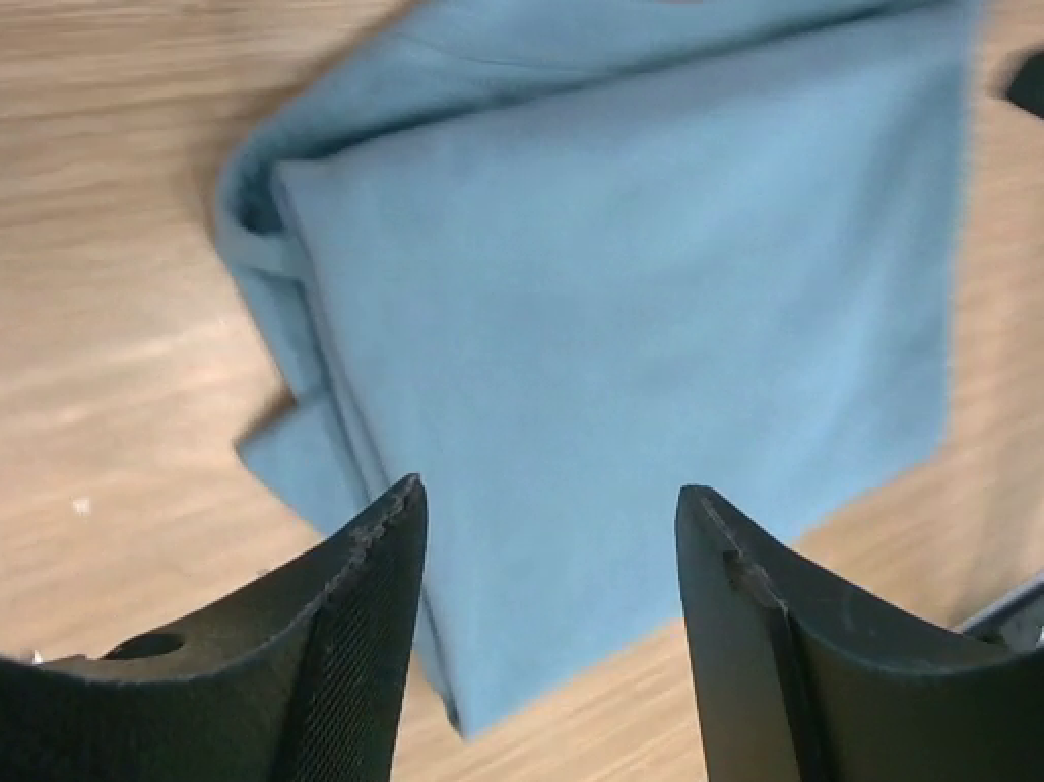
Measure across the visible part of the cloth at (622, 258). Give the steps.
True size: about 29.0 cm
Opposite edges: (266, 484), (973, 36)
Size in the image = sqrt((973 - 266)^2 + (484 - 36)^2) = 837 px
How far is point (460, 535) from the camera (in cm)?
25.0
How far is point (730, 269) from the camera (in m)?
0.27
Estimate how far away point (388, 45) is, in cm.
20.3
